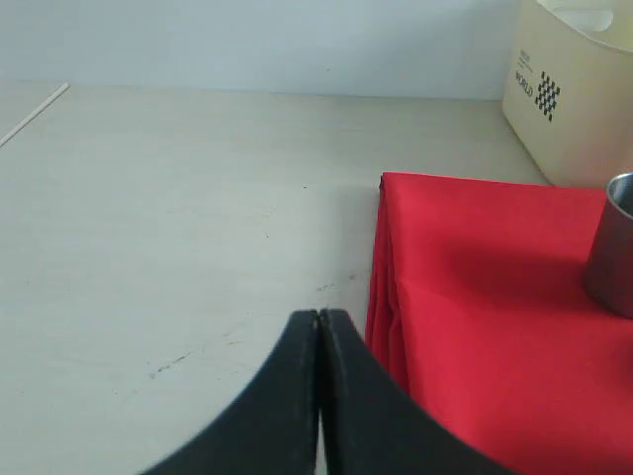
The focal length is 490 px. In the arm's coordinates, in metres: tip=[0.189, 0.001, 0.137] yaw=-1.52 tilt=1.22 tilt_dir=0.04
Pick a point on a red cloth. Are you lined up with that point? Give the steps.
Red cloth: pixel (495, 328)
Where the gripper would land, going straight down: below the image
Error right in the image ≈ 0.122 m
Error up in the image ≈ 0.126 m
Image right, in the arm's axes = (cos(yaw), sin(yaw)) = (cos(-1.52), sin(-1.52)) = (0.051, -0.999)
Image up, in the arm's axes = (-sin(yaw), cos(yaw)) = (0.999, 0.051)
Move = error right * image right + error up * image up = 0.122 * (0.051, -0.999) + 0.126 * (0.999, 0.051) = (0.132, -0.115) m
New position = tip + move = (0.189, 0.001) + (0.132, -0.115) = (0.321, -0.114) m
Length of the move = sqrt(0.132^2 + (-0.115)^2) = 0.175 m
Lined up (within 0.02 m)? 0.175 >= 0.02, so no
